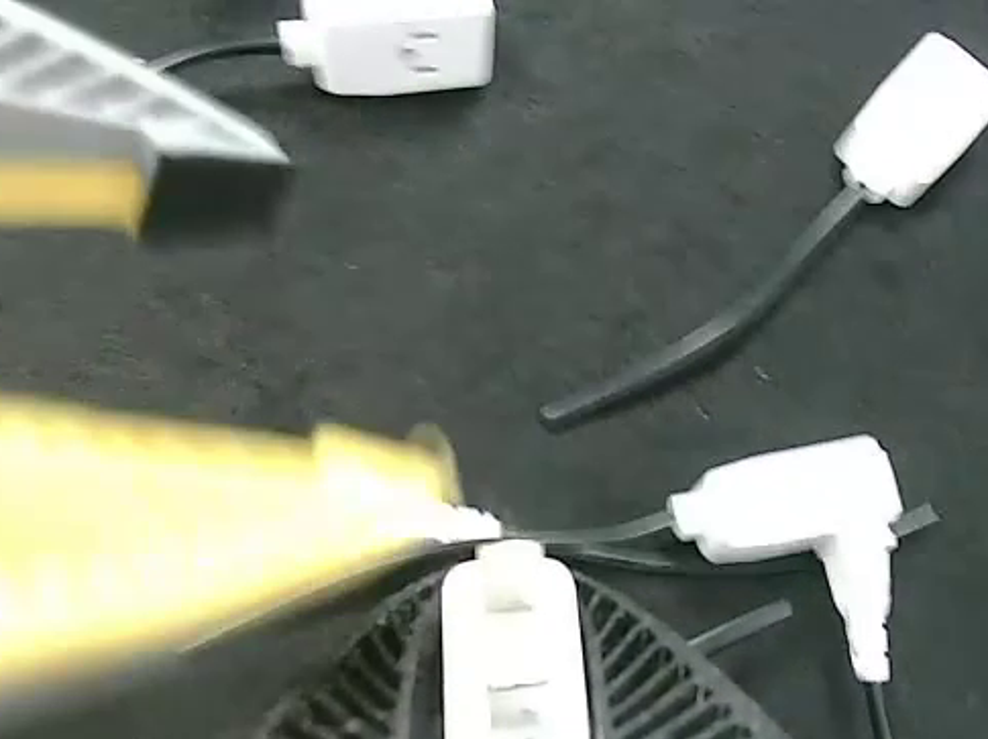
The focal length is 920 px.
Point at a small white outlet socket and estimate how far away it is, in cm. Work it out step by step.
Pixel: (514, 680)
Endpoints: (443, 664), (583, 664)
Size in the image = 583 − 443 = 140 px
True size ≈ 1.7 cm
Depth = focal length × true size / size in the image = 920 × 1.7 / 140 = 11.2 cm
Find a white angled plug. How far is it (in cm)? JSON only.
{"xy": [805, 507], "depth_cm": 23.9}
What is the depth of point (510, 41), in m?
0.29
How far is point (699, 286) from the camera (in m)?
0.28
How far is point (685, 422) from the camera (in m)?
0.27
